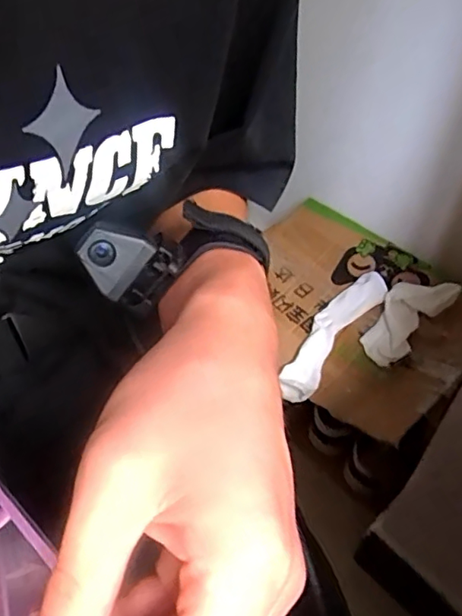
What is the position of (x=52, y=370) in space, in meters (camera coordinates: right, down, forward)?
(-0.107, 0.037, 0.330)

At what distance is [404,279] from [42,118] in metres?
0.818

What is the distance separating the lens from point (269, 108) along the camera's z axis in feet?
1.019

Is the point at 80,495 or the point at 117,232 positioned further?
the point at 117,232

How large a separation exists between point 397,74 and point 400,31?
0.236ft

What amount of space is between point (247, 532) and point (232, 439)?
0.027 m

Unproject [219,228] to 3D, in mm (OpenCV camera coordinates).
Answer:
(-6, -39, 266)

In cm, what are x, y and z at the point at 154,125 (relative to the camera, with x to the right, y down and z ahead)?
(-3.5, -8.3, 25.0)

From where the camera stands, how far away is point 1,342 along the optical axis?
0.315 metres

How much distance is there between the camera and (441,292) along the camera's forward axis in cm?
87.9

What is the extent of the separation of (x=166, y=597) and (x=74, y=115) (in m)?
0.175

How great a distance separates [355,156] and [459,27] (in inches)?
11.19

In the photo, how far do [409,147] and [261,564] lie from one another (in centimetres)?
96.4

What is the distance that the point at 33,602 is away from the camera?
0.561ft

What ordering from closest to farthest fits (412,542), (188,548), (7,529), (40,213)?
(188,548) < (7,529) < (40,213) < (412,542)

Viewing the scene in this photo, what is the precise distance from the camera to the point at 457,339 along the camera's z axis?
876 mm

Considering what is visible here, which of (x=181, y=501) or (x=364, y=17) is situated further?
(x=364, y=17)

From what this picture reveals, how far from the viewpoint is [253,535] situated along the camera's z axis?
0.462ft

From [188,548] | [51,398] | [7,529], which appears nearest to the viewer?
[188,548]

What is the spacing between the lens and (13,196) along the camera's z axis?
212mm

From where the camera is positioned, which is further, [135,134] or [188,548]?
[135,134]

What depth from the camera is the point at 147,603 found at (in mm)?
181

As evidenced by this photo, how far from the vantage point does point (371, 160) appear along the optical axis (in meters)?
1.053
